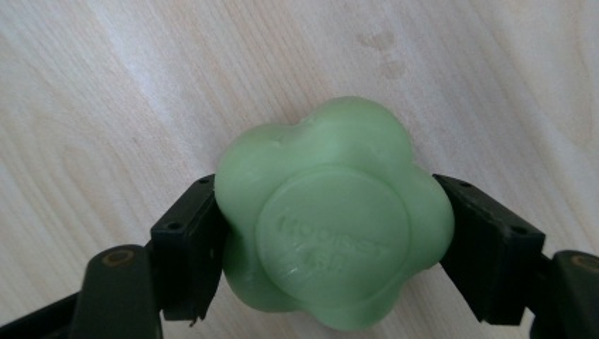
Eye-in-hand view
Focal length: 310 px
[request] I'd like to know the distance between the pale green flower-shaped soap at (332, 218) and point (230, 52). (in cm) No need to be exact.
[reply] Straight line: 7 cm.
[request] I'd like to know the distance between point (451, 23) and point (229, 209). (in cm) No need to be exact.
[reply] Straight line: 10 cm.
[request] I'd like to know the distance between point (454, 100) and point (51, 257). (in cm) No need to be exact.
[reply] Straight line: 16 cm.
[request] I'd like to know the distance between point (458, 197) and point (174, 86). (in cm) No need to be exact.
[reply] Straight line: 10 cm.
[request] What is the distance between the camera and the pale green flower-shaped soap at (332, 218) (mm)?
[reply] The pale green flower-shaped soap at (332, 218) sits about 62 mm away.
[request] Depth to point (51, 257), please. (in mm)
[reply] I'd estimate 115 mm.
